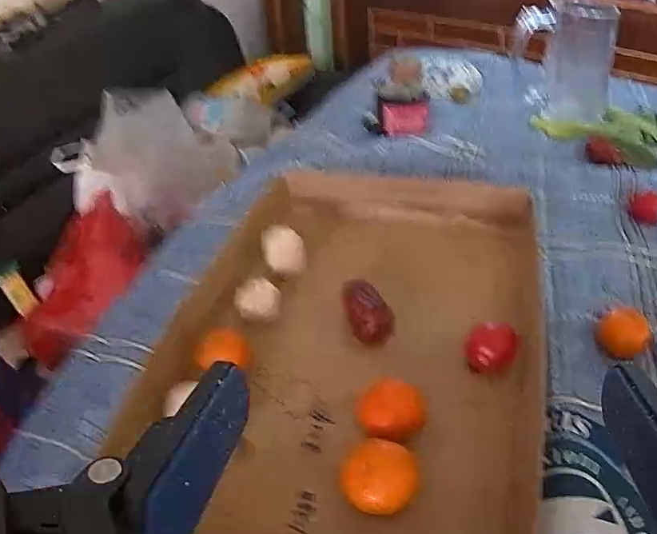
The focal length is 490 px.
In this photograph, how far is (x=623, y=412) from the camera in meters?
0.085

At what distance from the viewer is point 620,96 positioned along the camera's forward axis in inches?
21.35

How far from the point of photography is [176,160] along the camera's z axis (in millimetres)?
793

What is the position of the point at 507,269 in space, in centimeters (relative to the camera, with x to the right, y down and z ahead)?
(12.4, 0.3, 32.8)

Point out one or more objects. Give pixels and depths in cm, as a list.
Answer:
- tangerine (623, 332): 24.9 cm
- shallow cardboard tray (514, 492): 20.6 cm
- black sofa (70, 93): 93.5 cm
- red fruit (491, 346): 25.6 cm
- red date (368, 310): 28.8 cm

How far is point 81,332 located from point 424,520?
1.907 ft

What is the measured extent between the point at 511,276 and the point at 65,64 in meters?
1.040

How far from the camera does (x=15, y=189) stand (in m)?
0.851

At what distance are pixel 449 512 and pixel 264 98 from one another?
1.034m

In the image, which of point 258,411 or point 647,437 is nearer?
point 647,437

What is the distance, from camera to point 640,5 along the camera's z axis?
740mm

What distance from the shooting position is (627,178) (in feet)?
1.191

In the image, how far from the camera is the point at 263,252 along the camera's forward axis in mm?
366

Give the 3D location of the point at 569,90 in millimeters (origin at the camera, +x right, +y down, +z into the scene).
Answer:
(257, -192, 462)

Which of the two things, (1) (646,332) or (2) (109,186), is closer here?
(1) (646,332)

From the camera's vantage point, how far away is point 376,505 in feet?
0.653

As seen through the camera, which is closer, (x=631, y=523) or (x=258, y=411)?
(x=631, y=523)

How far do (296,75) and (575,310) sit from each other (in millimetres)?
1086
